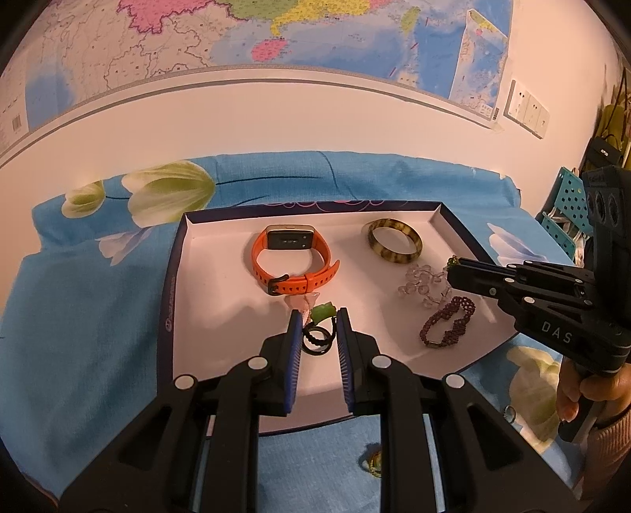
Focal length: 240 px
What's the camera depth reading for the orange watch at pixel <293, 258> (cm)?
21.5 cm.
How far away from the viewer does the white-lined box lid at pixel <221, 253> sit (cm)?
20.8 cm.
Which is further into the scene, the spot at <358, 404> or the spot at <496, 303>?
The spot at <496, 303>.
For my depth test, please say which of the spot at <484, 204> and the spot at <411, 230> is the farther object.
The spot at <484, 204>.
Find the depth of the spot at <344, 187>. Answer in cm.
31.3 cm.
